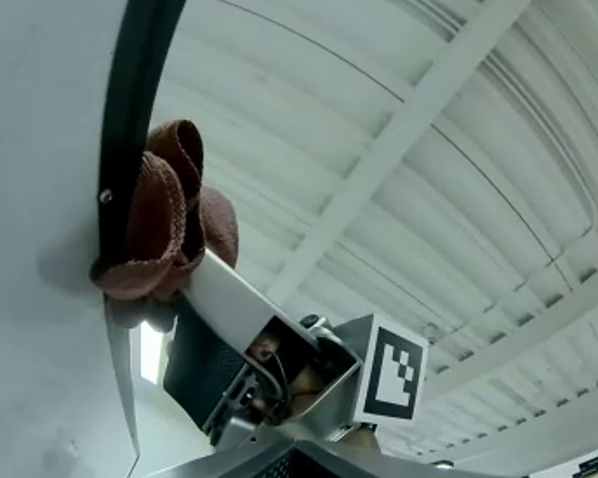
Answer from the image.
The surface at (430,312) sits 1483 millimeters from the camera.
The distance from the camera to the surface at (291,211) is 1378 millimeters.
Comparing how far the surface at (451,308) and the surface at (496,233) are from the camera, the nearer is the surface at (496,233).
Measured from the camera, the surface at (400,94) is 1015 millimeters away.
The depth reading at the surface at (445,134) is 1041 millimeters.
